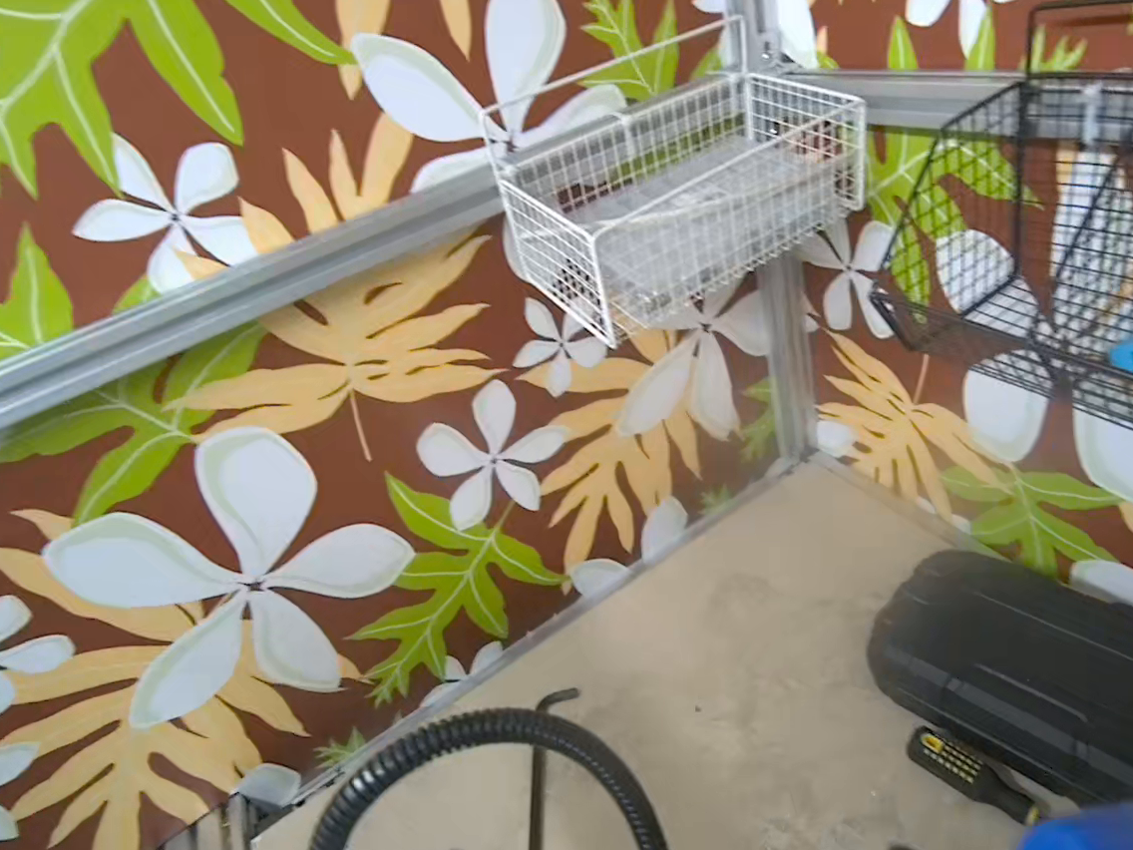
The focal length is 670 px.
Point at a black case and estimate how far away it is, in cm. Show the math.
Pixel: (1062, 678)
Edge pixels: (1030, 776), (1097, 598)
Size in the image = sqrt((1097 - 1030)^2 + (776 - 598)^2) = 190 px
True size: about 14.3 cm
Depth = focal length * true size / size in the image = 670 * 14.3 / 190 = 50.4 cm
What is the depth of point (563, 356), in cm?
66.7
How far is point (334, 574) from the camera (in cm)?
62.7
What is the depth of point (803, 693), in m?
0.606
